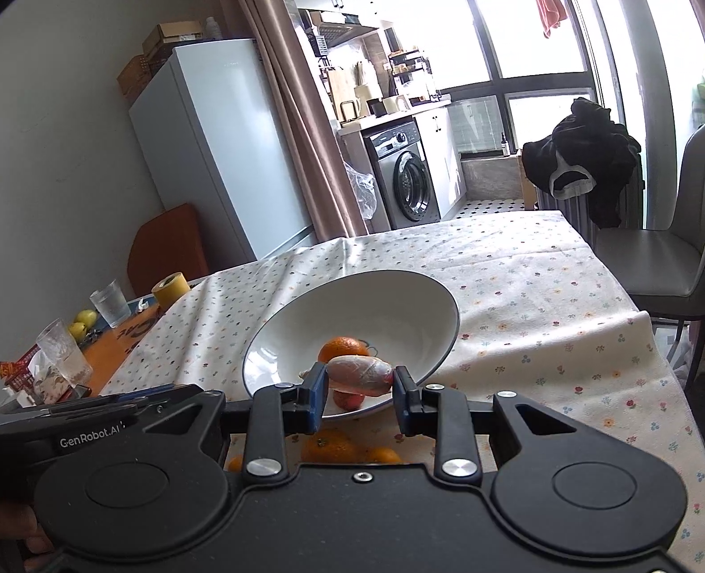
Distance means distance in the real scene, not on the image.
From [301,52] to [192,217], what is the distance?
817mm

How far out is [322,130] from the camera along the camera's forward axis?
1293mm

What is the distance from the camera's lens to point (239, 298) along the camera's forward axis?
1.787 feet

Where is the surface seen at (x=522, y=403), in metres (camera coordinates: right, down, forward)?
(0.047, 0.032, 0.080)

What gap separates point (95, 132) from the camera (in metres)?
1.012

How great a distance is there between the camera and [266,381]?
0.292 meters

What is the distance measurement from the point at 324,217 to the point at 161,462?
4.519 ft

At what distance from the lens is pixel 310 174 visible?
130.9 cm

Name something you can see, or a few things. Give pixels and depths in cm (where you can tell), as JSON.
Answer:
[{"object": "grey chair", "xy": [666, 260]}, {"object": "orange", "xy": [342, 347]}, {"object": "plate", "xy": [375, 304], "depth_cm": 36.4}]

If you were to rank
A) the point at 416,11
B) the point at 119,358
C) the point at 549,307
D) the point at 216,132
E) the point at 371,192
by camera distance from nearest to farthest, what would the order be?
1. the point at 549,307
2. the point at 119,358
3. the point at 216,132
4. the point at 371,192
5. the point at 416,11

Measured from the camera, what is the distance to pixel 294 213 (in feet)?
4.284

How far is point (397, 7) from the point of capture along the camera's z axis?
2039 mm

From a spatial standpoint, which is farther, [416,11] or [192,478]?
[416,11]

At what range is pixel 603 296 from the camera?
269 mm

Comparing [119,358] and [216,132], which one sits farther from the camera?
[216,132]

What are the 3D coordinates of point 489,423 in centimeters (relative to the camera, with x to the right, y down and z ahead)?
(4.0, 4.0, 8.5)

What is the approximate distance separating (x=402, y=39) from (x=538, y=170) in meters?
2.224

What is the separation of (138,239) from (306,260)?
111.1cm
